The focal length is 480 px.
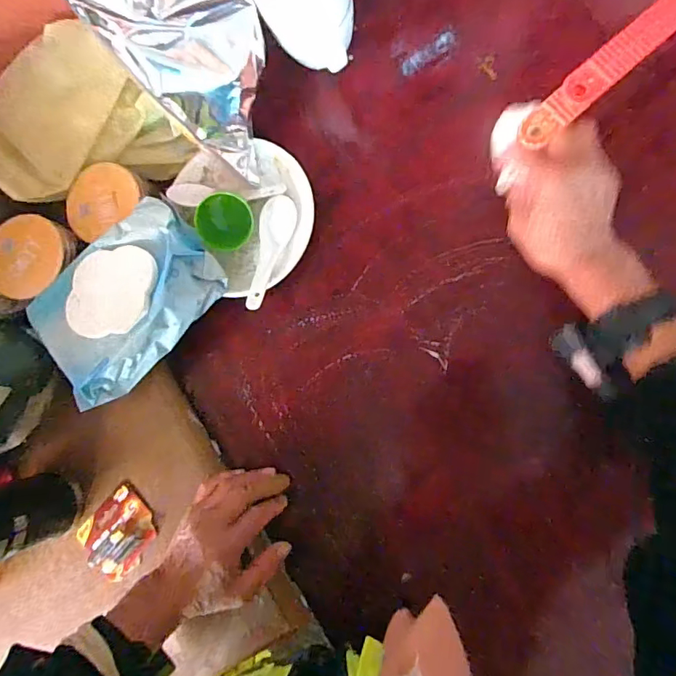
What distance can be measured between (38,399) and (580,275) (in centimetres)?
50.9

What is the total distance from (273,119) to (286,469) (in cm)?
35.5

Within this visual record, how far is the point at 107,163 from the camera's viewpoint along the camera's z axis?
49.3cm

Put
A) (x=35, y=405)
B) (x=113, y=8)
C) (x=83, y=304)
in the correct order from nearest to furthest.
(x=113, y=8), (x=83, y=304), (x=35, y=405)

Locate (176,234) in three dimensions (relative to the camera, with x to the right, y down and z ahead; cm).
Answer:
(-14.9, -9.5, 44.4)

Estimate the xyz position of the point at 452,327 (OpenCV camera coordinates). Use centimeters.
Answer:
(10.7, -1.0, 45.2)

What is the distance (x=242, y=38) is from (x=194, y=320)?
0.25 meters

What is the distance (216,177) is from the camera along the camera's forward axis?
1.671ft

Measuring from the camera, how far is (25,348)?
17.73 inches

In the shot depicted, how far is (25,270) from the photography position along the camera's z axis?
1.501ft

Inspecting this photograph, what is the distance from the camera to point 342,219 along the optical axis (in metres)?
0.47

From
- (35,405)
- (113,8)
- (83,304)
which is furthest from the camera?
(35,405)

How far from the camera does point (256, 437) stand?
0.48 m

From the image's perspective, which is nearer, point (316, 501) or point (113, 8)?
point (113, 8)

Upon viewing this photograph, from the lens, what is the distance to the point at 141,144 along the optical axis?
510 mm

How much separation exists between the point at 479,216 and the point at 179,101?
28.9 centimetres

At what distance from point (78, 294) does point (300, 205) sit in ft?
0.72

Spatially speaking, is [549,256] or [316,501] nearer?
[549,256]

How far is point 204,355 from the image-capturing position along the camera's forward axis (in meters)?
0.50

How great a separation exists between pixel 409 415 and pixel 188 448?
227 mm

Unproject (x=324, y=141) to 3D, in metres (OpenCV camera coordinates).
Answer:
(-0.013, -0.196, 0.482)

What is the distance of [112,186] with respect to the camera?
490 millimetres

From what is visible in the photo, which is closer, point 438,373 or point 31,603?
point 438,373
